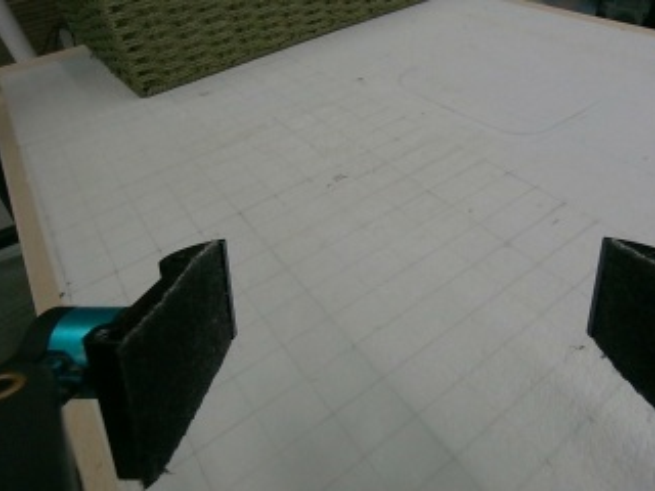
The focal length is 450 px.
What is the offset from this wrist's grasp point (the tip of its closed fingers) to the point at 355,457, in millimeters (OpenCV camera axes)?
(-8, 65, 42)

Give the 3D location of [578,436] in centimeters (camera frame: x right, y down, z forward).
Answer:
(8.7, 6.7, 14.7)

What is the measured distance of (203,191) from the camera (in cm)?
28.6

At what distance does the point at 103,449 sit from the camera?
173 millimetres

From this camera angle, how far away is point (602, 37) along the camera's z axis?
38.1 centimetres

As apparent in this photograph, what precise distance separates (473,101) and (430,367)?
22.9 centimetres

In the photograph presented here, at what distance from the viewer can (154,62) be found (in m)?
0.394

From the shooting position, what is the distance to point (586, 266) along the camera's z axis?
0.654 ft

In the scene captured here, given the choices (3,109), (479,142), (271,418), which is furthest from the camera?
(3,109)

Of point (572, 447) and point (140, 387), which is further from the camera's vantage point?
point (572, 447)

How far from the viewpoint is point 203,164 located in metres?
0.309

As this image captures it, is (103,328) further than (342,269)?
No

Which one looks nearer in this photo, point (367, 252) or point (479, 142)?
point (367, 252)

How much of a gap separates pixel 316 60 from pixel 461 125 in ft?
0.601

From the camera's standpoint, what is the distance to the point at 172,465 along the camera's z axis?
16.2cm

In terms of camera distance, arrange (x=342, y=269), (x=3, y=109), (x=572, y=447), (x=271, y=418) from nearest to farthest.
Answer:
(x=572, y=447) < (x=271, y=418) < (x=342, y=269) < (x=3, y=109)

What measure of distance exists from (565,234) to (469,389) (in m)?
0.103

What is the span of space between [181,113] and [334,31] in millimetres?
203

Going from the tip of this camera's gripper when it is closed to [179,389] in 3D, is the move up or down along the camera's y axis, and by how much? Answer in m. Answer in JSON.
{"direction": "down", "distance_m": 0.017}

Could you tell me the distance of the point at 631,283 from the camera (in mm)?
82

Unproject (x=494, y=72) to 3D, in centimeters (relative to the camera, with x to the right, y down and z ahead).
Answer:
(13.8, -14.3, 35.6)

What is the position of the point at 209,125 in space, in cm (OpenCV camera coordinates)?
(-9.0, -9.2, 35.0)

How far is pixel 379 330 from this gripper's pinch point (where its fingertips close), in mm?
85

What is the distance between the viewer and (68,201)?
0.298 meters

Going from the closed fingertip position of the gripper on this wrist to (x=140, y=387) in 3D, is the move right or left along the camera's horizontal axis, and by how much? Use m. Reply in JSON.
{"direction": "left", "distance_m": 0.046}

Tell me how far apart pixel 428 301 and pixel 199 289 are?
131 millimetres
